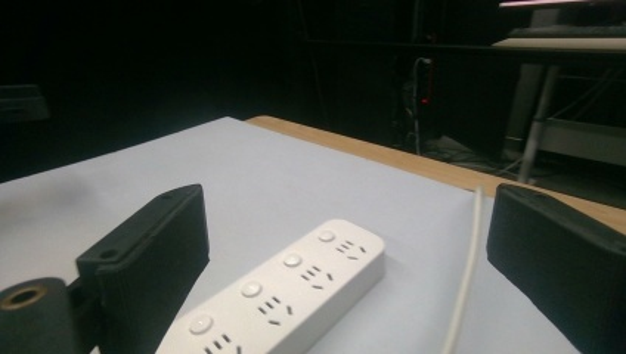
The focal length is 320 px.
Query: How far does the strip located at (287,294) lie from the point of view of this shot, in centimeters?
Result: 24.0 centimeters, roughly.
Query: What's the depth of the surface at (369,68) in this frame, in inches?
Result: The depth is 62.3 inches.
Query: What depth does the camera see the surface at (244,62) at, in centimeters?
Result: Maybe 140.2 centimeters.
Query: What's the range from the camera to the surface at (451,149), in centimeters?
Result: I'd estimate 205.9 centimeters.
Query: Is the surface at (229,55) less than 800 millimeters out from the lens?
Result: no
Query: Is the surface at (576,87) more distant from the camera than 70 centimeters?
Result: yes
